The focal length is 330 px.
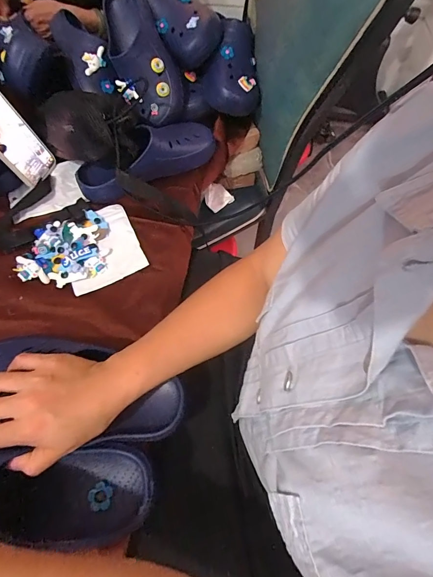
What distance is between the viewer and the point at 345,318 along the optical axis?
0.25 m

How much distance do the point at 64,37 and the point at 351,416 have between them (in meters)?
0.74

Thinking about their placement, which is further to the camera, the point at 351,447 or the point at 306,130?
the point at 306,130

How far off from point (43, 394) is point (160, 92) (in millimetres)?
537

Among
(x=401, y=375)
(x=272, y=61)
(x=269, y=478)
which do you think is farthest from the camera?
(x=272, y=61)

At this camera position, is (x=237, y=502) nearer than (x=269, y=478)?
No

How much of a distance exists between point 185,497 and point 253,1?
867 millimetres

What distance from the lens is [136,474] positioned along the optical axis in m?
0.39

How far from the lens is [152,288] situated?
0.51 m

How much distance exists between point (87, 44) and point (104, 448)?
67.5 centimetres

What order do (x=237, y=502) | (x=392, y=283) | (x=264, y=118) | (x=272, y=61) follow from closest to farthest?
(x=392, y=283)
(x=237, y=502)
(x=272, y=61)
(x=264, y=118)

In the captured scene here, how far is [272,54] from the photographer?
573 millimetres

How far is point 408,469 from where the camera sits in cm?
18.6

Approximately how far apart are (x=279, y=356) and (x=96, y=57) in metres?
0.64

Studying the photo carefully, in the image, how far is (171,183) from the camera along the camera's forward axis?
62.0cm

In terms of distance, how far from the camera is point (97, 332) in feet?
1.56

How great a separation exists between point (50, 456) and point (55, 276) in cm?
26.2

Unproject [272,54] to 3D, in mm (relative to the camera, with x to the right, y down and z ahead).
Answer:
(104, -443, 573)

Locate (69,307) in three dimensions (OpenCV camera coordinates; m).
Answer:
(-0.216, 0.023, 0.486)

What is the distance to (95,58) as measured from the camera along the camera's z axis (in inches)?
22.62

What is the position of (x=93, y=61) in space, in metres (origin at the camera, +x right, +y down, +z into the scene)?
(-0.235, -0.437, 0.573)

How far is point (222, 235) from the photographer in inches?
31.34

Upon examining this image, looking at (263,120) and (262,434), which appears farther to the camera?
(263,120)
